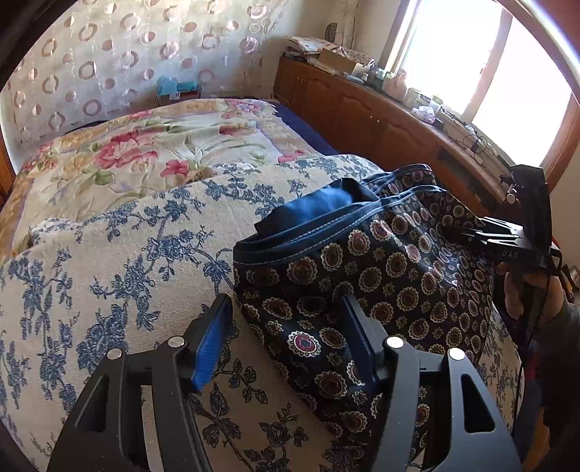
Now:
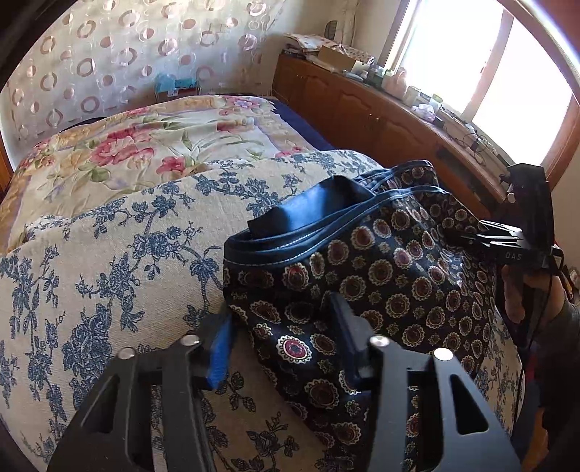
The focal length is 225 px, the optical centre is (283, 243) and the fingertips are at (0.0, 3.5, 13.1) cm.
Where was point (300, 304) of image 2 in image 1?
[309, 298]
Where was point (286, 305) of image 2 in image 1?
[297, 299]
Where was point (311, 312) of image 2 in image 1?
[324, 305]
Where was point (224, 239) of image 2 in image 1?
[234, 242]
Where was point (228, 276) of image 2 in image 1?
[237, 276]
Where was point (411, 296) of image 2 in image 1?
[420, 290]
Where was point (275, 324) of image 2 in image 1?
[286, 320]
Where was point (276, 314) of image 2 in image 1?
[287, 310]
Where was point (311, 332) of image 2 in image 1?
[321, 326]
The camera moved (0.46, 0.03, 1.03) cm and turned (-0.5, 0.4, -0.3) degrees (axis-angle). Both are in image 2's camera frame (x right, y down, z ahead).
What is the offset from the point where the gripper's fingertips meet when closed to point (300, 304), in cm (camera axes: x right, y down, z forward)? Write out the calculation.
Match in image 1: (309, 298)
Lens distortion: small
Corrected for the turn = (309, 298) rotated by (0.5, -0.4, 0.3) degrees = (307, 296)
Disparity in y = 296 - 304 = -8 px, too small to triangulate
Depth by eye: about 12.3 cm
Right of the camera = (x - centre x) * depth / focal length = (300 - 283) * 12.3 / 225 = 0.9 cm
Down from the camera = (y - centre y) * depth / focal length = (304 - 243) * 12.3 / 225 = 3.3 cm
Offset = (right, down, depth) - fingertips = (0.9, 3.3, 12.3) - (0.0, 3.5, 13.1) = (0.9, -0.2, -0.8) cm
If I closed now, would that point be between the fingertips? yes
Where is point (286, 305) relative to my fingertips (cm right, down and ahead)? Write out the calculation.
Match in image 1: (297, 299)
Lens distortion: small
Corrected for the turn = (297, 299) rotated by (0.5, -0.4, 0.3) degrees = (295, 297)
Disparity in x = 295 - 286 = 9 px, too small to triangulate
Depth by eye: about 12.1 cm
Right of the camera = (x - centre x) * depth / focal length = (286 - 283) * 12.1 / 225 = 0.2 cm
Down from the camera = (y - centre y) * depth / focal length = (305 - 243) * 12.1 / 225 = 3.3 cm
Offset = (right, down, depth) - fingertips = (0.2, 3.3, 12.1) - (0.0, 3.5, 13.1) = (0.2, -0.2, -1.0) cm
If I closed now, would that point be between the fingertips? yes
